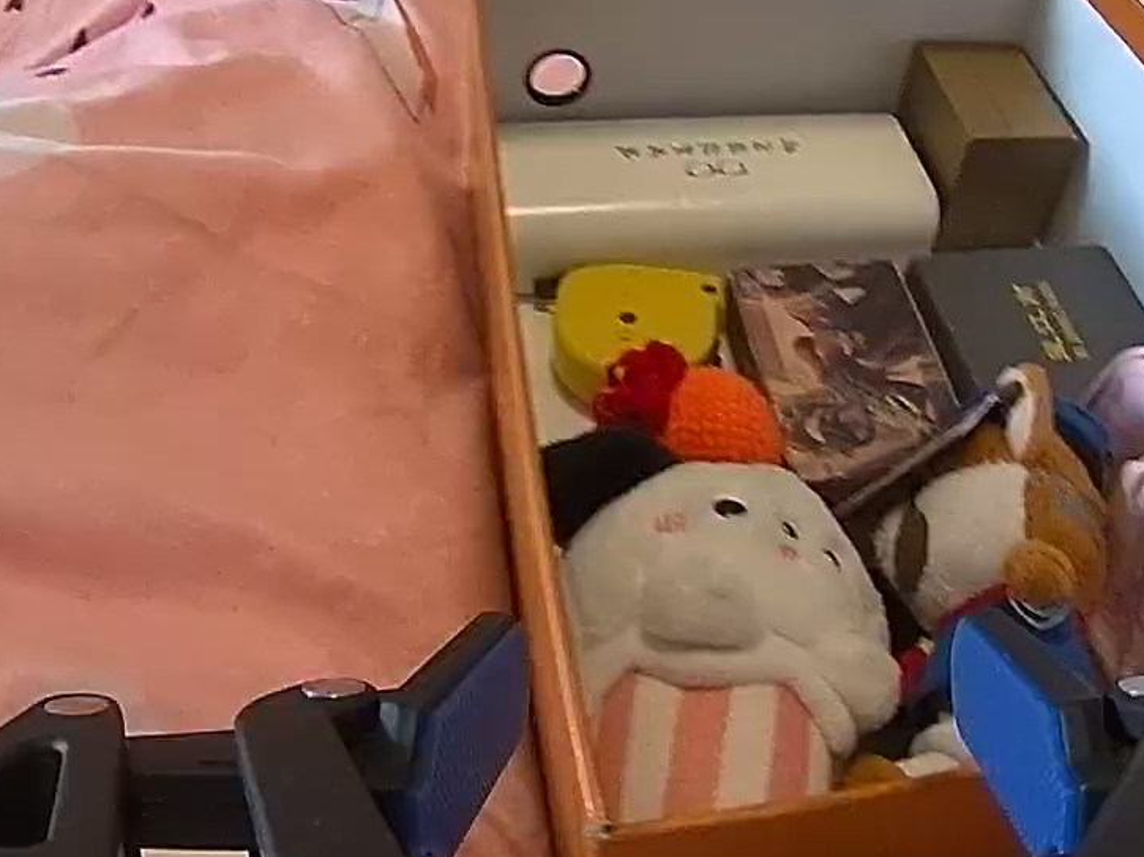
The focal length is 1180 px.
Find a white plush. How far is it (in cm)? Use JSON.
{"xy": [721, 583], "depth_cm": 24.7}
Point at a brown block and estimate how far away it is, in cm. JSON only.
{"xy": [998, 141], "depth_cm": 39.6}
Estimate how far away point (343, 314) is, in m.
0.32
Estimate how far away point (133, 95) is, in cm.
32.2
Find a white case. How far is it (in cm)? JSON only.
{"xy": [721, 188], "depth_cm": 39.9}
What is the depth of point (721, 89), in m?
0.43
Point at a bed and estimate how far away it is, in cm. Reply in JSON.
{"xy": [106, 283], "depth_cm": 26.5}
